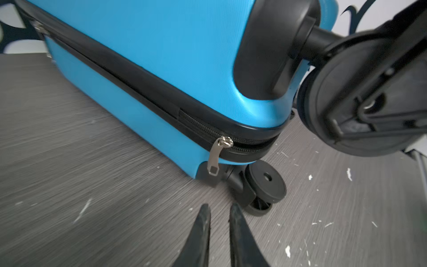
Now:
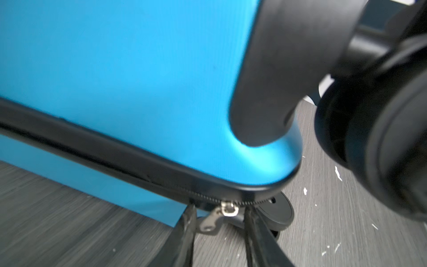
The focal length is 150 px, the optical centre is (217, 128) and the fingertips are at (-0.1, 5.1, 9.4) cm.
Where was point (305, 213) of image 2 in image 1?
[305, 192]
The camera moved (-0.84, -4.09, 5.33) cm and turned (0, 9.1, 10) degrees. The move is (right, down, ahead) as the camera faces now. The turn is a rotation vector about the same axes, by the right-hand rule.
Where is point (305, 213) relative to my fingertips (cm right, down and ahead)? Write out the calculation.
Match in image 1: (305, 192)
Lens distortion: small
Without the rotation = (305, 192) rotated by (0, -9.1, -10) degrees = (284, 174)
Disparity in y = 174 - 213 = -39 px
Pixels from centre = 174 - 128 = 46 px
Depth = (focal length * move down - pixels from centre * move ahead) / disparity = (150 * (-4.09) - 46 * 5.33) / (-39) = (-613.5 - 245.18) / (-39) = -858.68 / (-39) = 22.0 cm
Right of the camera: about 12.9 cm
Down from the camera: about 11.7 cm
From the fingertips = (right, down, depth) - fingertips = (12.9, 11.7, 22.0) - (-0.1, 5.1, 9.4) = (13.0, 6.6, 12.6) cm
Would the fingertips close on that exact spot? no
